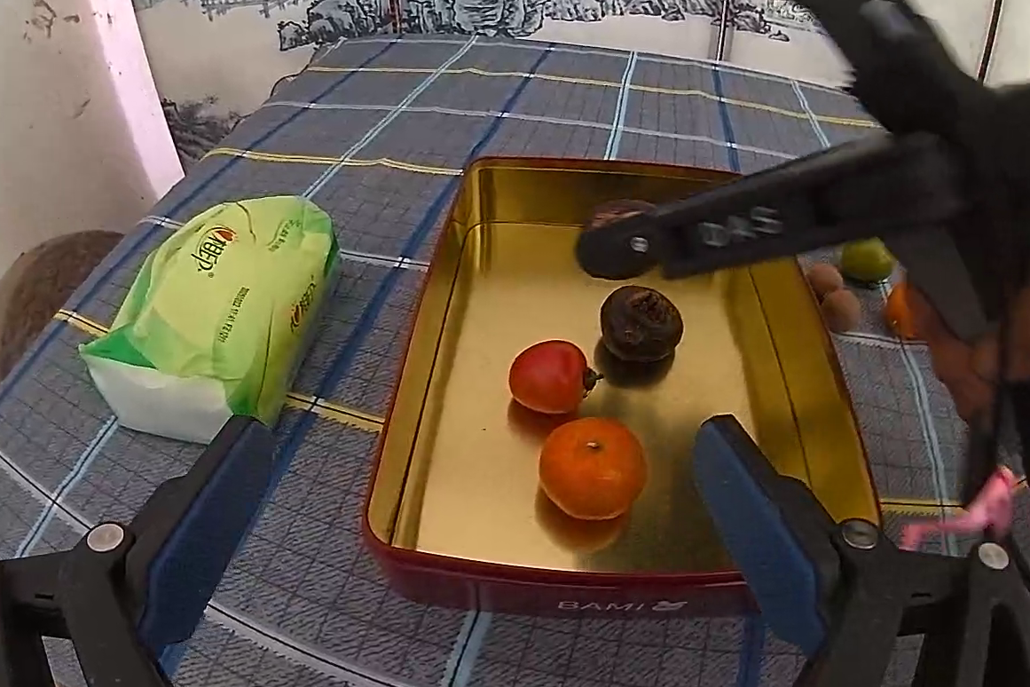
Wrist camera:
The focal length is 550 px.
Seen from the camera, the offset of the dark brown fruit at (642, 327) from the green fruit at (868, 263) is 16 cm left, 3 cm down and 3 cm back.
Horizontally in the image, the dark brown fruit at (642, 327) is, relative to the green tissue pack, to the right.
In this photo, the way the red tomato at (554, 375) must go, left or right, to reach the green tissue pack is left.
The vertical direction in the picture that takes the green fruit at (868, 263) to the red tomato at (554, 375) is down.
